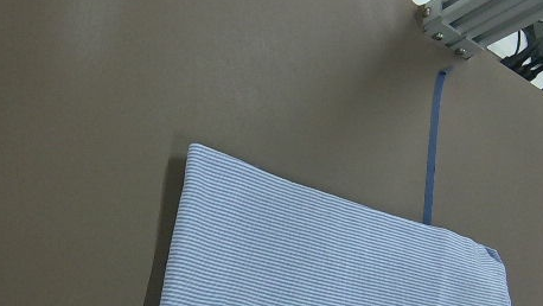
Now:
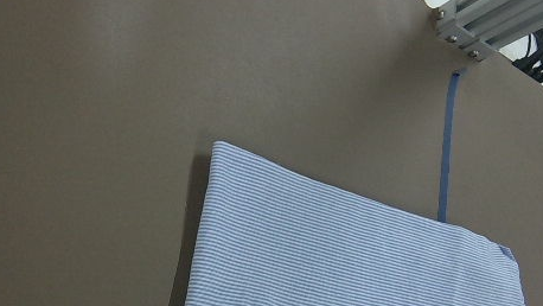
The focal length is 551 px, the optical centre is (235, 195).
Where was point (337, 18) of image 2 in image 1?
[319, 16]
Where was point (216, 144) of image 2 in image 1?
[192, 146]
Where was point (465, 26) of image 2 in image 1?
[451, 23]
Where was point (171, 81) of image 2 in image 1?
[145, 81]
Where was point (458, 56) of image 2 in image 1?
[444, 54]
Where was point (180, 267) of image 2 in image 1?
[153, 274]
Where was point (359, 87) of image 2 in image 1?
[342, 86]
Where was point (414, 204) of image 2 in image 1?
[398, 206]
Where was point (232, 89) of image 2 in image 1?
[210, 90]
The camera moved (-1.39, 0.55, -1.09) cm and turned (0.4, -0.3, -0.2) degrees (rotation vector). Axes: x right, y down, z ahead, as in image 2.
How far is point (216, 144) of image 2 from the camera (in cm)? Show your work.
Same point in image 1: (192, 146)
Lens distortion: small
Without the rotation = (192, 146) rotated by (-0.4, 0.3, 0.2) degrees = (195, 150)
Disparity in x = 195 - 216 = -21 px
Pixels from centre = 195 - 235 = -40 px
Depth = (focal length * move right - pixels from centre * move ahead) / disparity = (551 * (-1.39) - (-40) * (-1.09)) / (-21) = (-765.89 - 43.6) / (-21) = -809.49 / (-21) = 38.5 cm
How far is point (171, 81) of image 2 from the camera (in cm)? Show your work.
Same point in image 1: (145, 81)
Lens distortion: small
Without the rotation = (145, 81) rotated by (-0.4, 0.3, 0.2) degrees = (148, 85)
Disparity in x = 148 - 171 = -23 px
Pixels from centre = 148 - 235 = -87 px
Depth = (focal length * move right - pixels from centre * move ahead) / disparity = (551 * (-1.39) - (-87) * (-1.09)) / (-23) = (-765.89 - 94.83) / (-23) = -860.72 / (-23) = 37.4 cm
